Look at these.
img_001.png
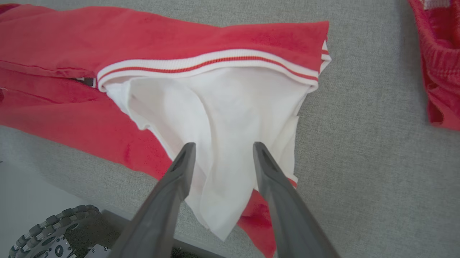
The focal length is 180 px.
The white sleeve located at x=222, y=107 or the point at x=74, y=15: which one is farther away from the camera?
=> the point at x=74, y=15
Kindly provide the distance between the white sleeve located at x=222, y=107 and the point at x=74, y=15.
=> 188 mm
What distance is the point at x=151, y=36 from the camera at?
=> 146 mm
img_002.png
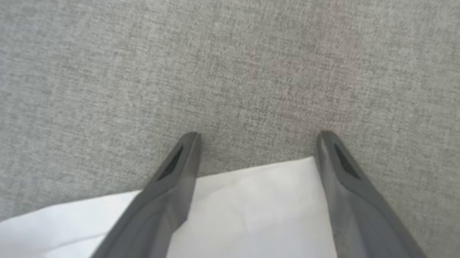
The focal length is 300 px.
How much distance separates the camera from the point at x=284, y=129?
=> 94 mm
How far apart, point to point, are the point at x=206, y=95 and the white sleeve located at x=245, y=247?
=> 51 mm
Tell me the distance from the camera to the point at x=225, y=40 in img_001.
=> 133 mm
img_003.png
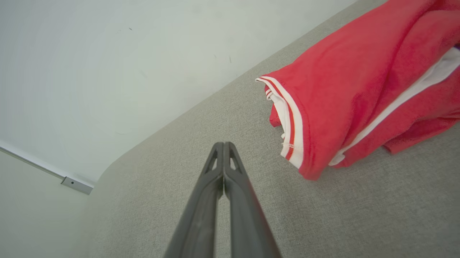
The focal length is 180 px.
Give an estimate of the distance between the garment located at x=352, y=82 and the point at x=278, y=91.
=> 72 mm
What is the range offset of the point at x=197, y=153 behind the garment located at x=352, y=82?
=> 166 mm
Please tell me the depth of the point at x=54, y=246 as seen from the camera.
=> 714 mm
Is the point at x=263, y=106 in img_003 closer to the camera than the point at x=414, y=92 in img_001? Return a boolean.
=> false
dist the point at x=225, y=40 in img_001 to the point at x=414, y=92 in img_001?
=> 148 mm
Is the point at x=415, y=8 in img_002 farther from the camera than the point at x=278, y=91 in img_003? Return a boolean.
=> false
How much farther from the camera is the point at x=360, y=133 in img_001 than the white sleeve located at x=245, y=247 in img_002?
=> 36 mm
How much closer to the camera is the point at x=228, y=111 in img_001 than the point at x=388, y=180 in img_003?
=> 23 mm
